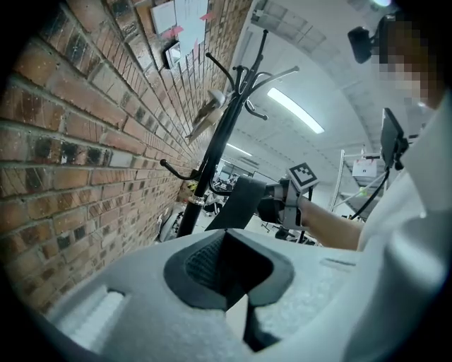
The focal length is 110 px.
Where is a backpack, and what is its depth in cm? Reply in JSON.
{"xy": [244, 201], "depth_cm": 22.3}
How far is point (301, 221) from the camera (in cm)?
20.7
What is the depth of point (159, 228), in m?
1.149
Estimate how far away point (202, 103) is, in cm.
88.2
